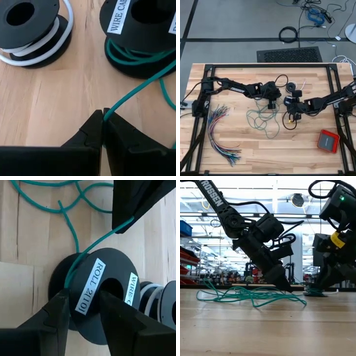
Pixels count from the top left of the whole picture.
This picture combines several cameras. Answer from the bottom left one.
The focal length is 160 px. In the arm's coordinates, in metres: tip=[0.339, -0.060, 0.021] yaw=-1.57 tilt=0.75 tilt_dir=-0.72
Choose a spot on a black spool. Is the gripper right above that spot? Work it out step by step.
Black spool: pixel (119, 265)
Going straight down, the gripper lands at: (85, 295)
Error right in the image ≈ 0.024 m
Error up in the image ≈ 0.022 m
Image right, in the arm's axes = (cos(yaw), sin(yaw)) = (cos(-1.57), sin(-1.57)) = (0.001, -1.000)
Image up, in the arm's axes = (-sin(yaw), cos(yaw)) = (1.000, 0.001)
Move = error right × image right + error up × image up = 0.024 × (0.001, -1.000) + 0.022 × (1.000, 0.001) = (0.022, -0.024) m
Goal = tip + move = (0.339, -0.060) + (0.022, -0.024) = (0.361, -0.084) m
Length of the move = √(0.022² + (-0.024)²) = 0.033 m
Lined up (within 0.02 m)? 0.033 ≥ 0.02, so no
